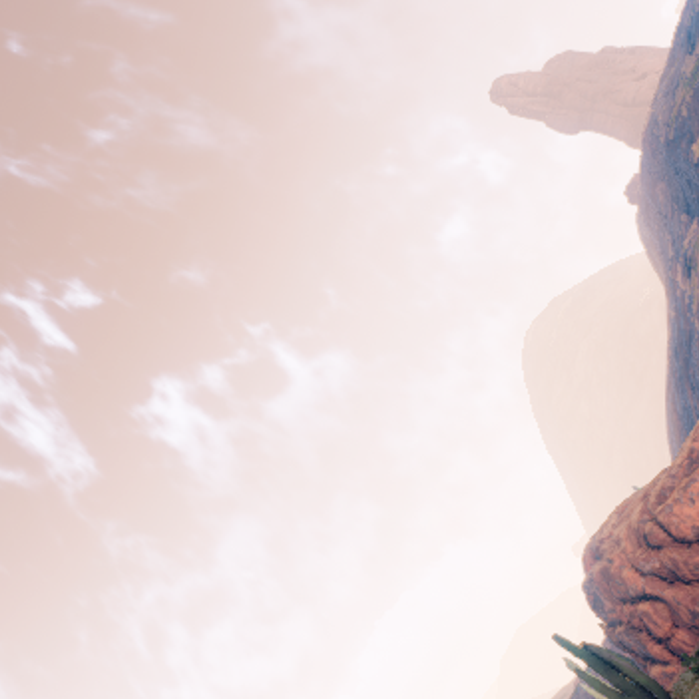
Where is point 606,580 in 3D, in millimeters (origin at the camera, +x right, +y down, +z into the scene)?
(10033, 9513, 26376)

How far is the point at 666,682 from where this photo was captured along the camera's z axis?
2422 cm

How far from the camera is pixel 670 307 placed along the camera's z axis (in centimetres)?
7653

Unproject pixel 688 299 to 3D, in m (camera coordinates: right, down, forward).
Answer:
(28.24, -3.52, 60.32)

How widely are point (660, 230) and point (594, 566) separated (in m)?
58.2

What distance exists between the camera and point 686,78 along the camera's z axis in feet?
215

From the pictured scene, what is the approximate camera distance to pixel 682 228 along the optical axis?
6721 centimetres

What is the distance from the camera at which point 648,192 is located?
77212 millimetres

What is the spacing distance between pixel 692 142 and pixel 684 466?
145ft

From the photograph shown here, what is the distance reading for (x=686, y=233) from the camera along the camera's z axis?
6560cm

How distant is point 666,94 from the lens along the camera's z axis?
7255 cm

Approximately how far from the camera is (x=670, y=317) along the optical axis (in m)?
75.8

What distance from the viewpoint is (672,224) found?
70.2 metres

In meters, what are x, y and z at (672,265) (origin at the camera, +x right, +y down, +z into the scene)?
(31.12, -7.44, 70.05)
